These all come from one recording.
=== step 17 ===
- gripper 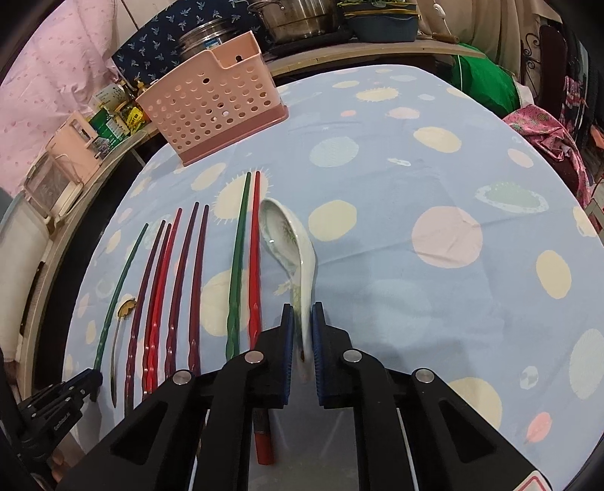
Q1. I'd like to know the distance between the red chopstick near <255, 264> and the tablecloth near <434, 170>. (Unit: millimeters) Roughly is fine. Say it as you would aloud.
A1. one hundred fifty-six millimetres

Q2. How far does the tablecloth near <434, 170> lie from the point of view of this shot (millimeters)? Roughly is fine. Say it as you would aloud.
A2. one hundred fifty-six millimetres

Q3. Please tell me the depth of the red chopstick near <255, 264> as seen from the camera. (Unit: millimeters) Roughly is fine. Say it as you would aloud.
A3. one hundred sixty millimetres

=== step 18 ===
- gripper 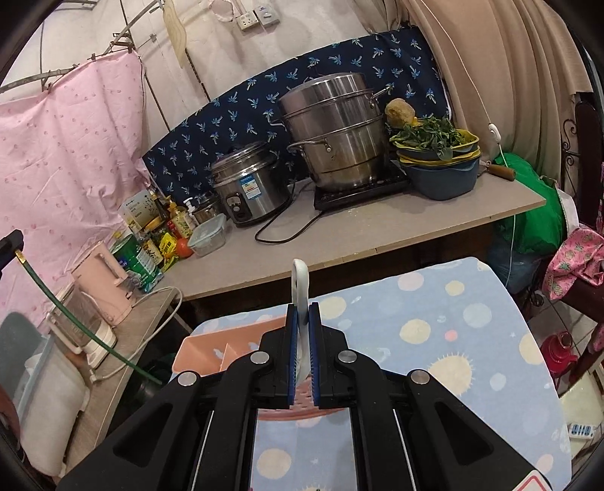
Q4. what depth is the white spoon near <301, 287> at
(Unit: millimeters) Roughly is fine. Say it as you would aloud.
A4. one hundred twelve millimetres

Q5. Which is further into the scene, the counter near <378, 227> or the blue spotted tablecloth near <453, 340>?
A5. the counter

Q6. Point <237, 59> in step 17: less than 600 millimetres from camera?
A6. yes

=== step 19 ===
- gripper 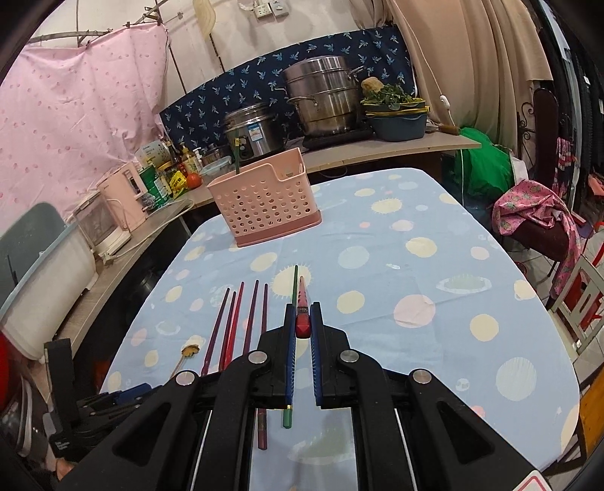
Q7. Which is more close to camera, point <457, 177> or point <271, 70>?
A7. point <457, 177>

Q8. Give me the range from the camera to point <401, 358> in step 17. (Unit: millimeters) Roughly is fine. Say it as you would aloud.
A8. one hundred one millimetres

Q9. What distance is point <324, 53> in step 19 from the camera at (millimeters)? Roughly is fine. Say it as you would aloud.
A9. eight hundred fifty-two millimetres

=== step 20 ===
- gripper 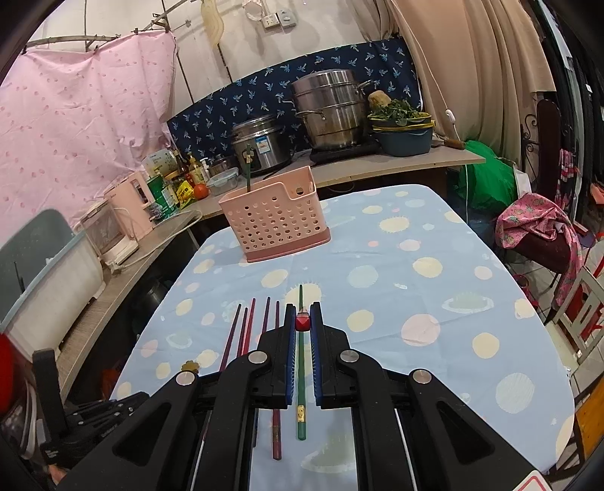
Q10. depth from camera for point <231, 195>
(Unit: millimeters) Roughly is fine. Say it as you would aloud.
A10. four hundred sixty-eight millimetres

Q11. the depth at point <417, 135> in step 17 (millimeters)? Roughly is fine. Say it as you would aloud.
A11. one hundred eighty-six millimetres

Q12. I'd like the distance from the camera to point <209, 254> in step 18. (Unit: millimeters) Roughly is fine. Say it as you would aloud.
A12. seven hundred seventy-nine millimetres

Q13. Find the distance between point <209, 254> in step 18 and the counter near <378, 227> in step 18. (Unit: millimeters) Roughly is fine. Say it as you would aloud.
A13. five hundred seventy millimetres

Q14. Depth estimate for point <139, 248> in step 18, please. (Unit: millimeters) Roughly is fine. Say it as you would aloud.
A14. seven hundred eleven millimetres

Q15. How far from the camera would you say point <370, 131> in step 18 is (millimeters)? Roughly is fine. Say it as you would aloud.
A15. five hundred forty-two millimetres

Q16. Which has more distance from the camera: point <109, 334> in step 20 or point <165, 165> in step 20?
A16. point <165, 165> in step 20

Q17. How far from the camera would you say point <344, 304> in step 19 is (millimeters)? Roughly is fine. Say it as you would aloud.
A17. two hundred eighty-two millimetres

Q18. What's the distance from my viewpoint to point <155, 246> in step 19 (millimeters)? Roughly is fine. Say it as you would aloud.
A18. seven hundred fifty-two millimetres

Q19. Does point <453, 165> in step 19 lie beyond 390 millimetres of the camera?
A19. yes

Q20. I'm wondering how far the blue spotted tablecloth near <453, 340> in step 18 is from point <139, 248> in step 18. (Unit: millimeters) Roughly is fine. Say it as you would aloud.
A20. nine hundred forty-five millimetres

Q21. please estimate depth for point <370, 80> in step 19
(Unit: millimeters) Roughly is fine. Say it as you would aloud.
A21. seven hundred sixty millimetres

